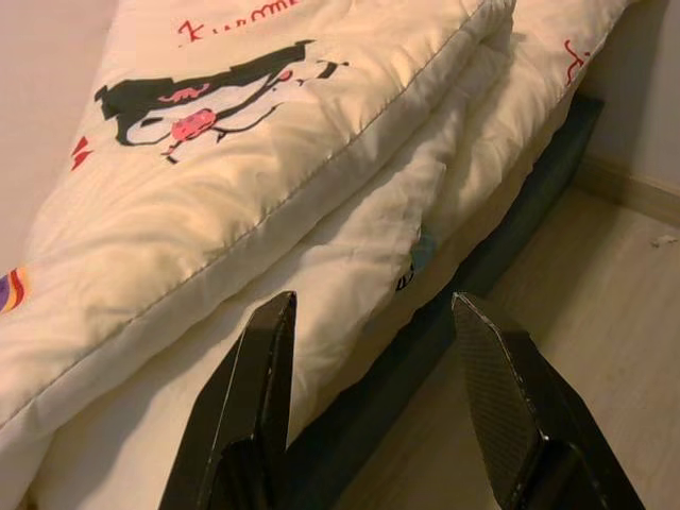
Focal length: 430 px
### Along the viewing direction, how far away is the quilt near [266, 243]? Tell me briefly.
I'd estimate 0.226 meters.

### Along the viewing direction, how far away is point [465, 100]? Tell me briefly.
I'd estimate 0.362 meters.

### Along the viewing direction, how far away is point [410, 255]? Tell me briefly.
I'd estimate 0.294 meters.

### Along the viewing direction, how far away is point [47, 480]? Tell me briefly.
I'd estimate 0.178 meters.

